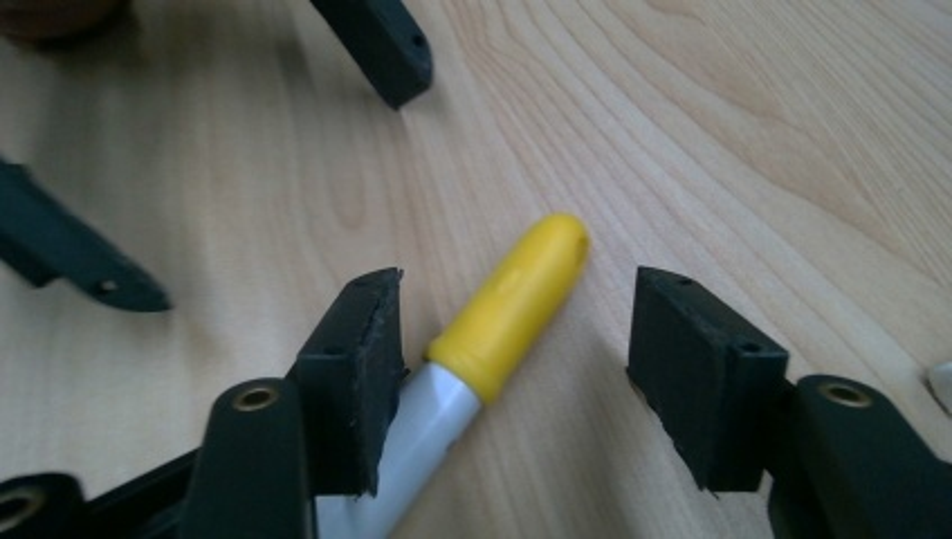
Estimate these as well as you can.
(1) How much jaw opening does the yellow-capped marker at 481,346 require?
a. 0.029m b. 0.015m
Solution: b.
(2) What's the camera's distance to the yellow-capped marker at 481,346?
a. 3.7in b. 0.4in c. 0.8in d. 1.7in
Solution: a.
